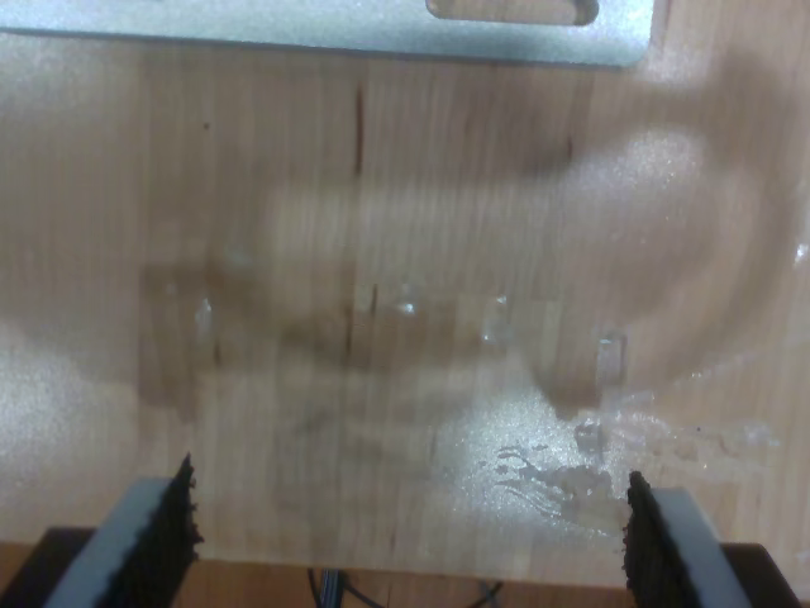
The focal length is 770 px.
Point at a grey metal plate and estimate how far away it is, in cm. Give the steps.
Location: (318, 31)
Edges: (22, 33), (649, 33)
Apparent size = 649 - 22 = 627 px
Physical size: about 11.9 cm
Depth = focal length * physical size / apparent size = 770 * 11.9 / 627 = 14.6 cm
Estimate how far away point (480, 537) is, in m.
0.178
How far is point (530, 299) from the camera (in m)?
0.165
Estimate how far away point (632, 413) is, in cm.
17.1
